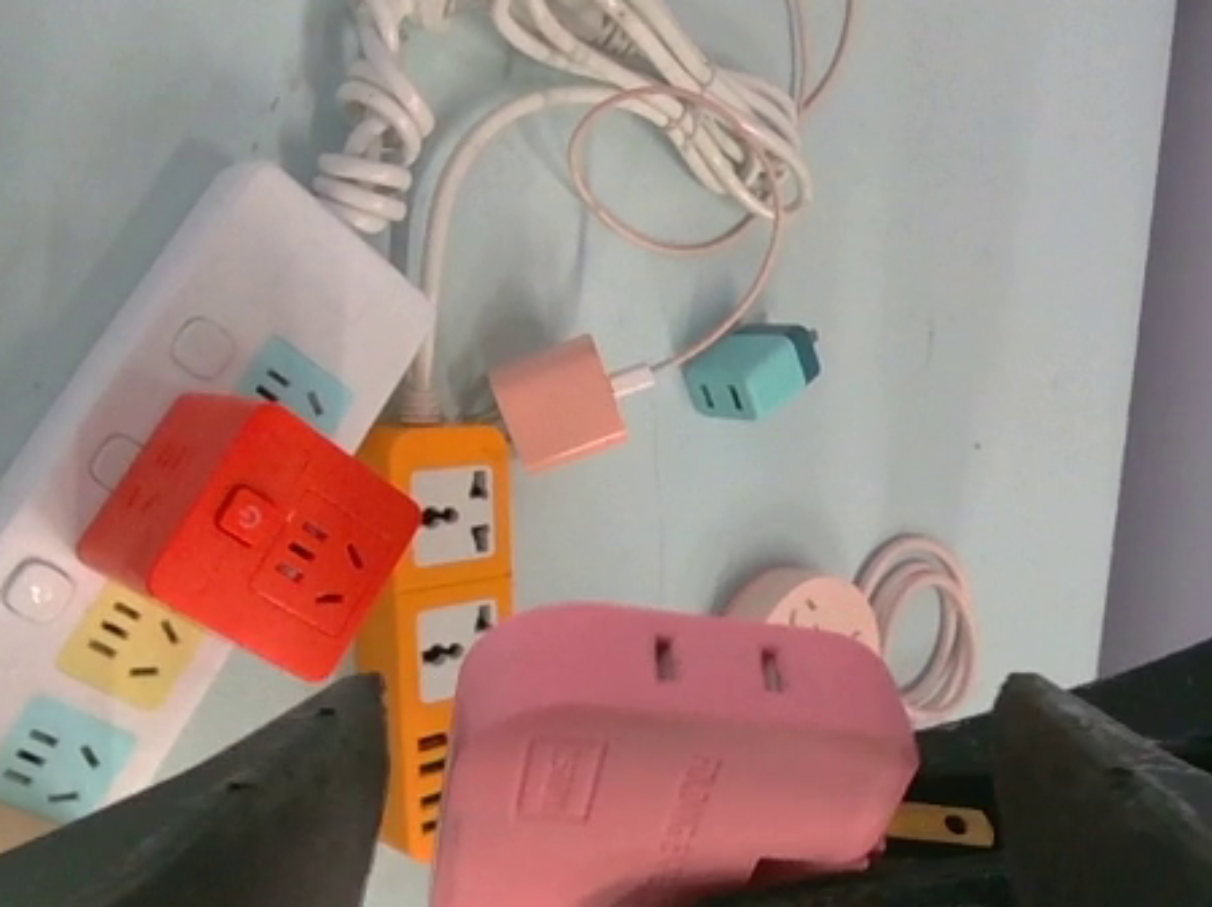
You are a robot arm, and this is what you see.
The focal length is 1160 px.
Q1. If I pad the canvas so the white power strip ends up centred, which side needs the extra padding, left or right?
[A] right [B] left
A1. B

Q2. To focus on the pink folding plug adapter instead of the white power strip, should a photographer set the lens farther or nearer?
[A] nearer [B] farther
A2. A

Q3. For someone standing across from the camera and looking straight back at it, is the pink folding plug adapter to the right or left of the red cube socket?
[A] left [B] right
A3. A

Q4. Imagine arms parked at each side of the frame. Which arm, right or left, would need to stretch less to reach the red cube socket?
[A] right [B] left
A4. B

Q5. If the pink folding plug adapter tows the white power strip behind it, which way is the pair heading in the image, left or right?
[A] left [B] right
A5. B

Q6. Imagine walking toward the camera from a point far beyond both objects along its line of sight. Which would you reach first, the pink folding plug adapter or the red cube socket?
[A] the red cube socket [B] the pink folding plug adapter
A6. A

